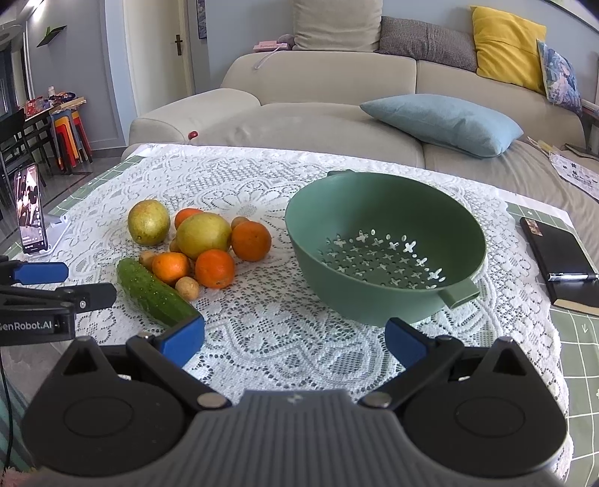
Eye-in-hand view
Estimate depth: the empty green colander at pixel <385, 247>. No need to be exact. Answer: 34 cm
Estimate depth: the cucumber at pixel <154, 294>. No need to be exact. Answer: 24 cm
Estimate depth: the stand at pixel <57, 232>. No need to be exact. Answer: 40 cm
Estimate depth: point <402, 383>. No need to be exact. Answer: 6 cm
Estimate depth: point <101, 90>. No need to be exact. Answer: 171 cm
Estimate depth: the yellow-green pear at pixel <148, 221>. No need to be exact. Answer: 33 cm
